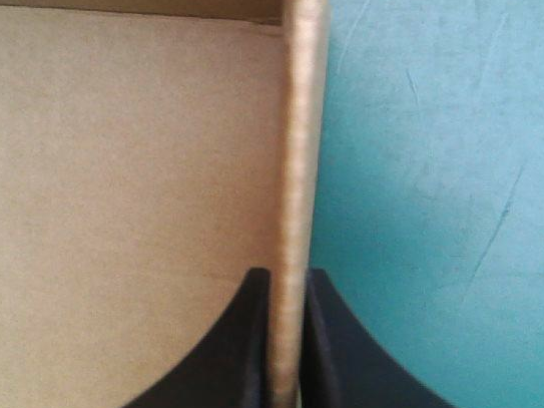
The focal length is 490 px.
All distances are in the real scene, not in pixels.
Calculate the distance from pixel (419, 128) to pixel (8, 215). 6.2 inches
Guess how far pixel (261, 377) is from the lens. 3.3 inches
Which is farther from the spot the photo was taken from, pixel (8, 215) or pixel (274, 28)? pixel (8, 215)
I need to know if pixel (448, 181) is closer than 5 inches to the camera. (Y/N) N
What's the straight distance from pixel (137, 139) over to pixel (261, 377)? 4.7 inches
Roughly how far is pixel (448, 181) from pixel (361, 230) in the actual scene? 1.4 inches
I want to know how far pixel (361, 230) is from the camera. 7.1 inches
